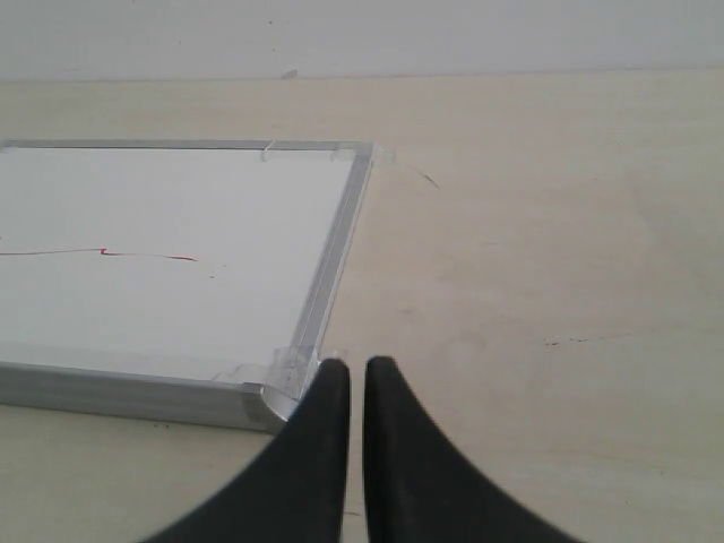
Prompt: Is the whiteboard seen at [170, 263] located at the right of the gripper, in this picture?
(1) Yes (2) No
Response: (2) No

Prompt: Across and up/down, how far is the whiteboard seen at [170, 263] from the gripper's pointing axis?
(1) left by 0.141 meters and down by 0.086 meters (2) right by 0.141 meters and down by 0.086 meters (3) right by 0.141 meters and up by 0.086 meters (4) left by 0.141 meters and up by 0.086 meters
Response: (1) left by 0.141 meters and down by 0.086 meters

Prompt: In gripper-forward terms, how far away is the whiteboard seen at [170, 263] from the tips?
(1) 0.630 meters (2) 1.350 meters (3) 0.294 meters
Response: (3) 0.294 meters

